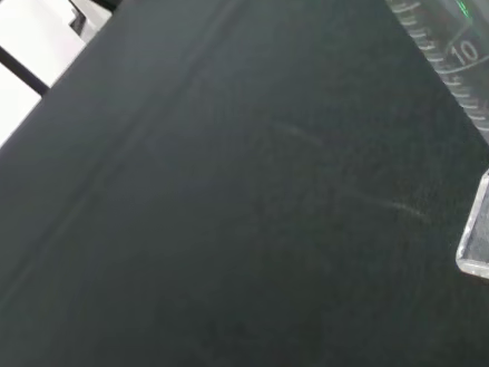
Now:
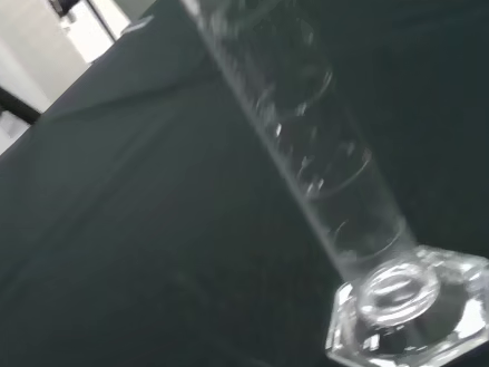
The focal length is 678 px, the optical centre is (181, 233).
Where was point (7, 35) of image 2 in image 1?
out of view
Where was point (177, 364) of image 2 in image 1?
[296, 217]
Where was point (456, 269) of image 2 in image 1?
out of view
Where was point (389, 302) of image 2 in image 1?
out of view
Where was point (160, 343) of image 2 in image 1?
[275, 198]
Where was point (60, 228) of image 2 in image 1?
[154, 103]
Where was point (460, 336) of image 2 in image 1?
out of view
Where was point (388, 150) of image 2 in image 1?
out of view
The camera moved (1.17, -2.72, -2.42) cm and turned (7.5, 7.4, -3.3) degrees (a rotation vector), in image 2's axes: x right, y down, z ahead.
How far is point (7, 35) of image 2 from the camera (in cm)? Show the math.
Match in image 1: out of view, so can't triangulate
Depth by eye ≈ 269.8 cm
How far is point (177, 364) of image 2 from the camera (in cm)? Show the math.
Match in image 1: (296, 217)
Lens distortion: small
Without the rotation = (296, 217) rotated by (-7.5, -7.4, 3.3) degrees = (206, 310)
Disparity in y = 310 − 364 = -54 px
Pixels from centre = 310 − 233 = 77 px
Depth = (focal length × move down − pixels from centre × move ahead) / disparity = (678 × (-2.72) − 77 × (-2.42)) / (-54) = (-1844.16 − (-186.34)) / (-54) = -1657.82 / (-54) = 30.7 cm
